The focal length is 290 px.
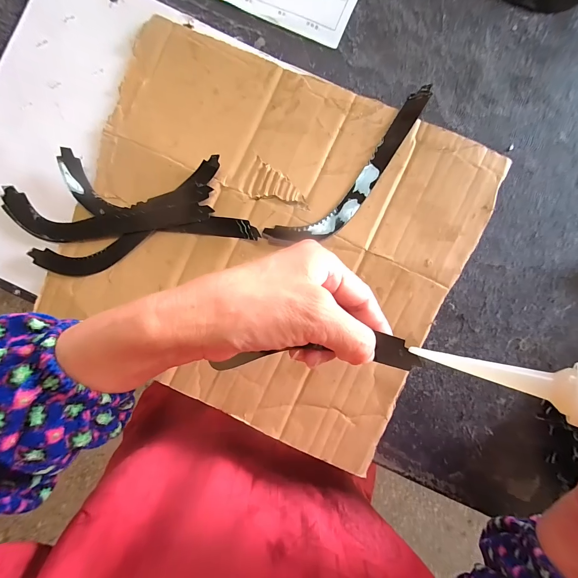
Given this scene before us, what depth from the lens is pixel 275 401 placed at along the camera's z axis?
0.282 meters

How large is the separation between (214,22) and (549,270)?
0.409 meters

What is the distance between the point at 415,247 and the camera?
10.96 inches

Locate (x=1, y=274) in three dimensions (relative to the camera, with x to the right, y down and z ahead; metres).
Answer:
(-0.288, -0.015, 0.293)

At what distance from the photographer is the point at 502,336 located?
280mm

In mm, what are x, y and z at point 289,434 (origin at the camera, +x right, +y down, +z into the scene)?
(0, 139, 279)

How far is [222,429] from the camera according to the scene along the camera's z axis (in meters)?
0.365

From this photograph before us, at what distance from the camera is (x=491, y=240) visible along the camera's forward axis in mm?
282

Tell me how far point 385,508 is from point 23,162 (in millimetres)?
1367

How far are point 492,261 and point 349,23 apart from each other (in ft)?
0.900

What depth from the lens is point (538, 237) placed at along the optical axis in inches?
11.04

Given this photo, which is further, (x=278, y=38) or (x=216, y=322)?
(x=278, y=38)

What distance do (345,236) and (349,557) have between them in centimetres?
26.5

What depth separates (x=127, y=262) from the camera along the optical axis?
11.34 inches

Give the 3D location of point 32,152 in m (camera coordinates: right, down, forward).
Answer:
(-0.257, -0.137, 0.293)

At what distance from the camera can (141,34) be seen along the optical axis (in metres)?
0.287

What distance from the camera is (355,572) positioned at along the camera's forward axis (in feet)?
0.711

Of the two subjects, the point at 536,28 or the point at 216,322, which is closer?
the point at 216,322

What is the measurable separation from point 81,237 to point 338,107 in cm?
28.1

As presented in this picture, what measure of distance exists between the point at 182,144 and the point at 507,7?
352mm

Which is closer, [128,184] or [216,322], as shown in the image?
[216,322]
